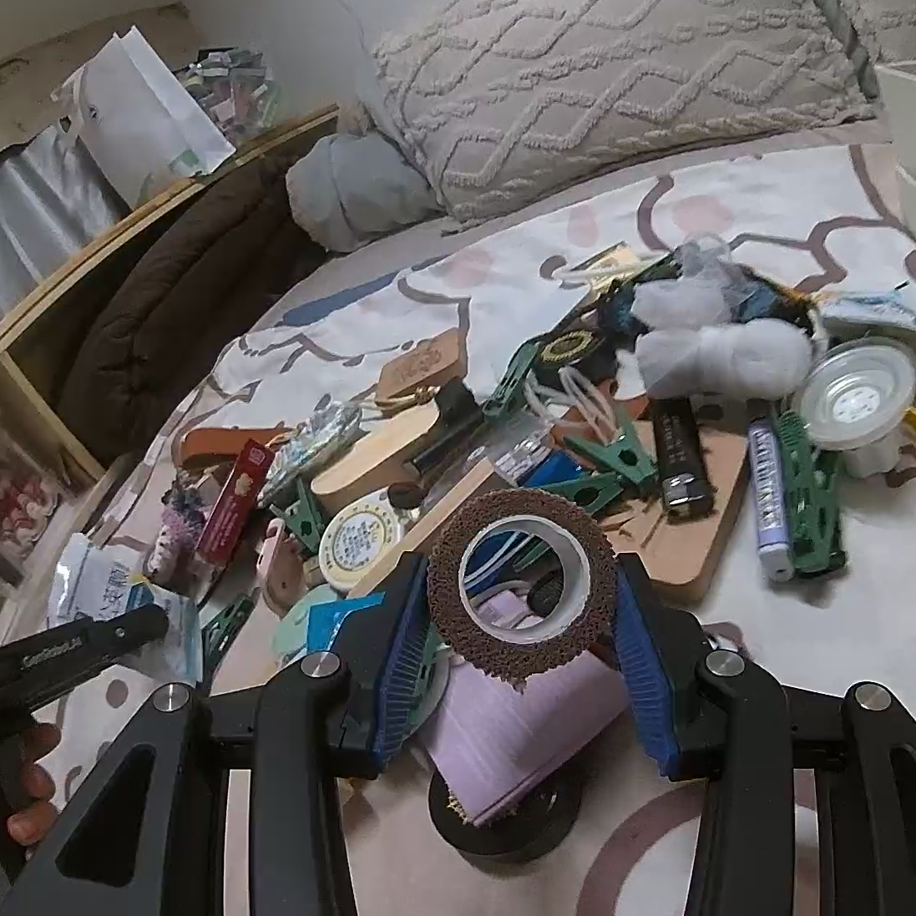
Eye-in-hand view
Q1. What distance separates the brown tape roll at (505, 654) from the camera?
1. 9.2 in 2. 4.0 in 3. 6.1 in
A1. 2

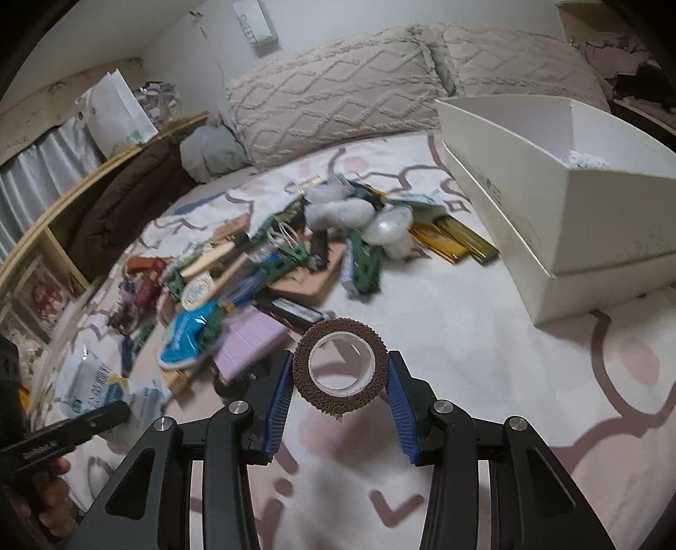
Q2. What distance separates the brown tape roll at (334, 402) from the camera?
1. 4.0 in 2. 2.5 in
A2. 1

